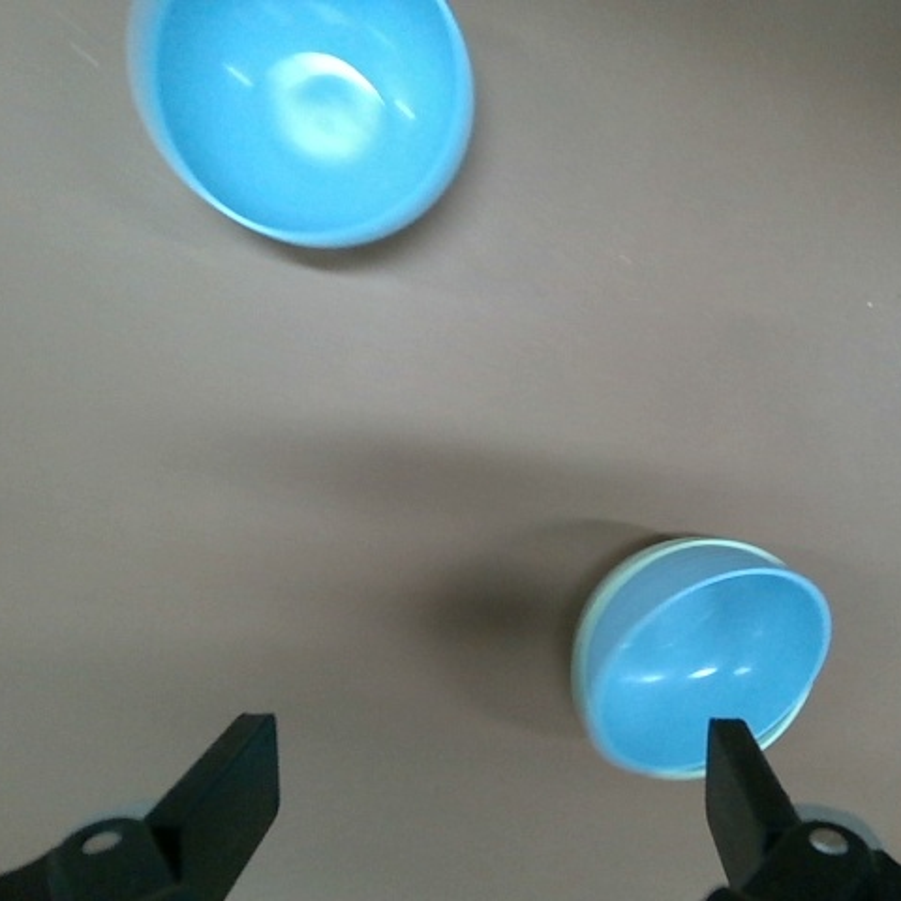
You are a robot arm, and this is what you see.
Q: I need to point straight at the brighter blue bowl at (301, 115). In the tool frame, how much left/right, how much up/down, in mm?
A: 105 millimeters left, then 210 millimeters up.
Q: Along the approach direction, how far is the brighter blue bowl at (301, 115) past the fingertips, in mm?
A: 202 millimeters.
